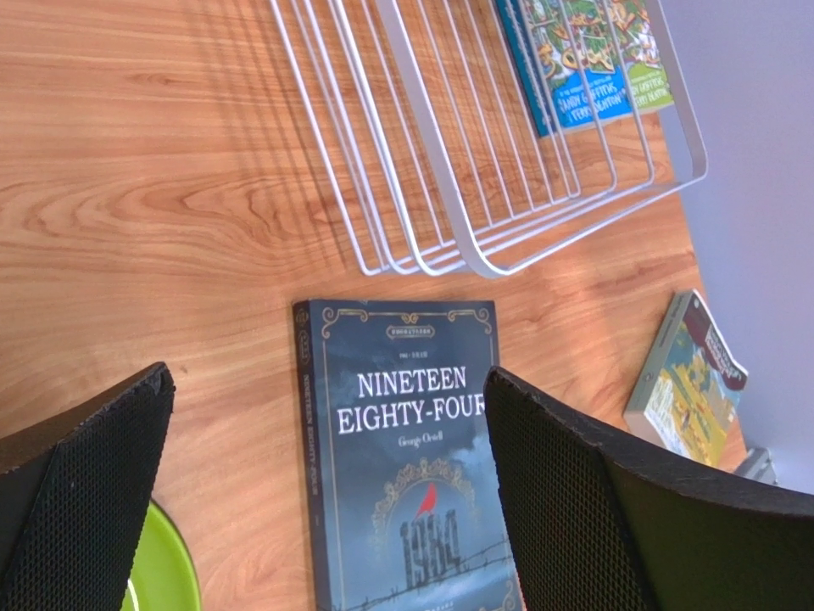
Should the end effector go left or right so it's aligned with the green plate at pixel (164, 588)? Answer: left
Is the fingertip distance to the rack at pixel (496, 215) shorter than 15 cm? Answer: no
